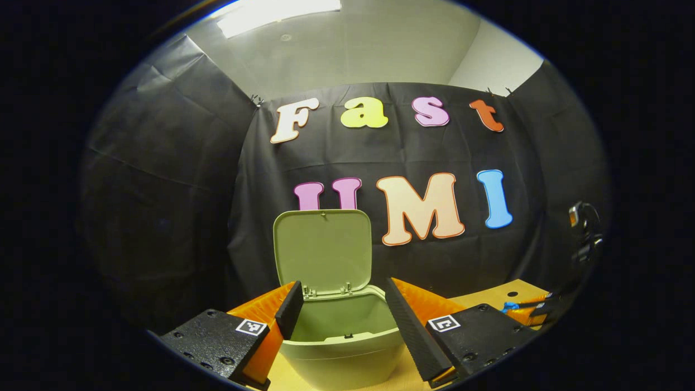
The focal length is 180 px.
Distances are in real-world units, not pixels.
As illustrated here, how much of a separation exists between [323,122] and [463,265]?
979 millimetres

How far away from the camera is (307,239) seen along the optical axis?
31.3cm

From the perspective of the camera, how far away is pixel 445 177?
2.125ft

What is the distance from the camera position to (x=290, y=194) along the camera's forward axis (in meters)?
0.758

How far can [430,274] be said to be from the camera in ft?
1.980

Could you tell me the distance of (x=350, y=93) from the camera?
0.846 metres

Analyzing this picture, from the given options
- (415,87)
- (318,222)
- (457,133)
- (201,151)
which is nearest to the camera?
(318,222)

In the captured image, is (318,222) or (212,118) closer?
(318,222)

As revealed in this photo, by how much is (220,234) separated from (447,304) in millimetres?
882

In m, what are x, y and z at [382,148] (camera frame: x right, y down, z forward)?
(0.149, -0.230, 0.731)

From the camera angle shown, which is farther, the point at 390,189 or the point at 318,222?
the point at 390,189

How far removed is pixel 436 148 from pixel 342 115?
1.580 ft

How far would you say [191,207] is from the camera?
49.4cm

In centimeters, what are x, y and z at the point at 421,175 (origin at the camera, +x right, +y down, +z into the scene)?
(29.7, -9.2, 67.2)

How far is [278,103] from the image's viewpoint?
3.014 feet

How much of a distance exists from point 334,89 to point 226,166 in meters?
0.770

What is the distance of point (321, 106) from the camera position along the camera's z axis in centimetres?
84.9

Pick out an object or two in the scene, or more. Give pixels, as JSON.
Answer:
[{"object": "blue paper", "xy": [509, 305]}, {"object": "bin", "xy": [344, 348]}]
